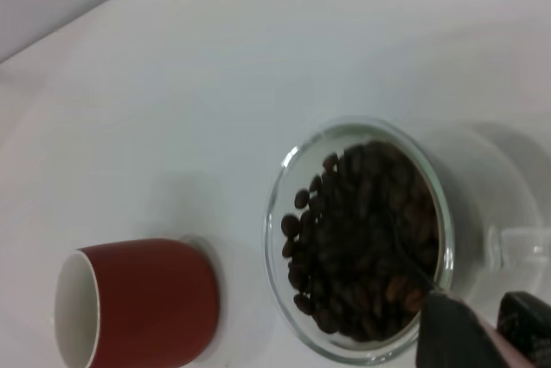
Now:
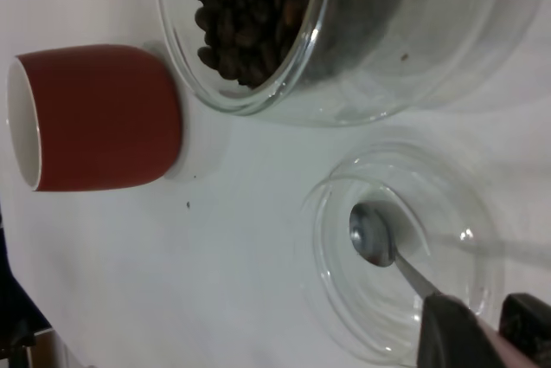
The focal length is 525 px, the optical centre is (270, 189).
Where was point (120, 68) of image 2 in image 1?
[172, 262]
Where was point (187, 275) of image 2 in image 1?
out of view
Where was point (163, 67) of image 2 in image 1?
[205, 260]
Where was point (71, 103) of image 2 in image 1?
[130, 297]
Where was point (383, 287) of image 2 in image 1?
out of view
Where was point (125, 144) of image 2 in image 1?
[170, 333]
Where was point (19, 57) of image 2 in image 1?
[83, 250]
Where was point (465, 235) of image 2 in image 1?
out of view
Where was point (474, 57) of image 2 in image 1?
hidden
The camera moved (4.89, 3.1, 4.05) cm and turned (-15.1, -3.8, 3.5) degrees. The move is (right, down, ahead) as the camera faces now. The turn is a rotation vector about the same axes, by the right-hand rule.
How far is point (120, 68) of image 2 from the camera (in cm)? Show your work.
Match in image 1: (172, 262)
Lens distortion: small
Without the rotation = (172, 262) rotated by (15.1, 3.8, -3.5) degrees = (208, 128)
Parallax in x = 208 - 120 = 88 px
Pixels from centre = 208 - 270 = -62 px
Depth = (focal length * move right - pixels from centre * move ahead) / parallax = (525 * 4.89 - (-62) * 4.05) / 88 = (2567.25 - (-251.1)) / 88 = 2818.35 / 88 = 32.0 cm
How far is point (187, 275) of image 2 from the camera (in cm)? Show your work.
Match in image 1: out of view, so can't triangulate
Estimated depth ≈ 38.3 cm
